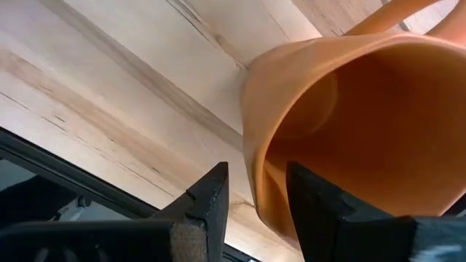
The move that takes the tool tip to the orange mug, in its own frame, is 6.0 cm to the right, 2.5 cm up and 4.4 cm forward.
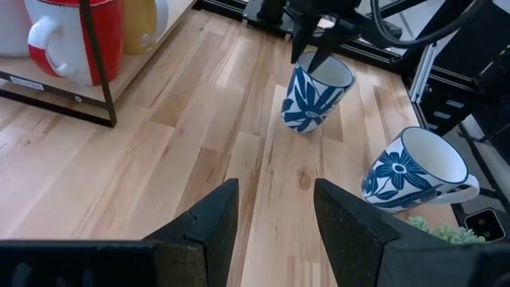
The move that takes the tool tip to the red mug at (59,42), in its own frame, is 20.3 cm to the left, 6.5 cm up and 17.0 cm forward.
